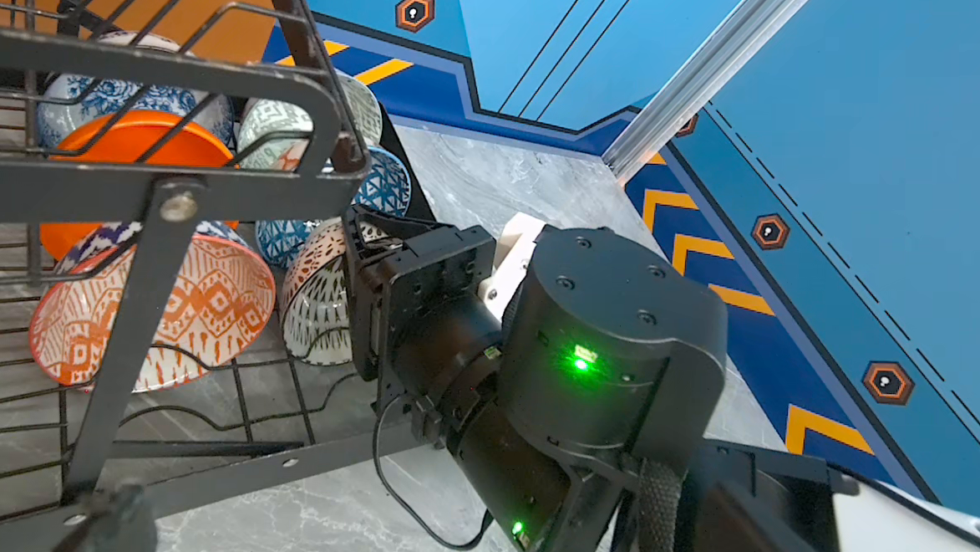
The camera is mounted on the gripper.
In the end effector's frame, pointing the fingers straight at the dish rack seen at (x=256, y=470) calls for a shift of 8.5 cm to the left and 15.3 cm down.
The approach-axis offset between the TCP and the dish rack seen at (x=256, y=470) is 13.3 cm.
